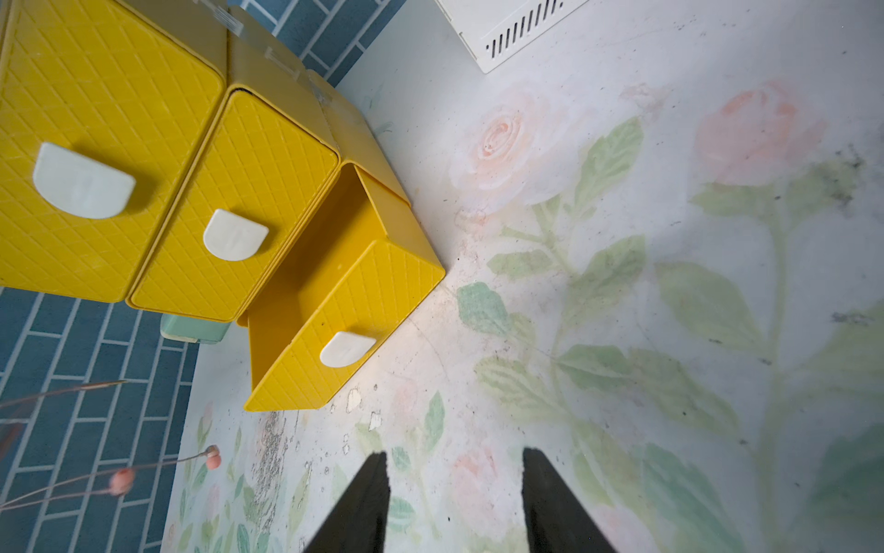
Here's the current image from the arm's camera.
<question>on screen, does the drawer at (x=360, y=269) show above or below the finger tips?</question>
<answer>Above.</answer>
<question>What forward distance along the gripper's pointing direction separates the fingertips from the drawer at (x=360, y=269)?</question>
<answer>12.0 cm.</answer>
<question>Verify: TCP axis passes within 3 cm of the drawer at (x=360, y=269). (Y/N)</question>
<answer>N.</answer>
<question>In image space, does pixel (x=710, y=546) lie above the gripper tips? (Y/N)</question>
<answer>N.</answer>
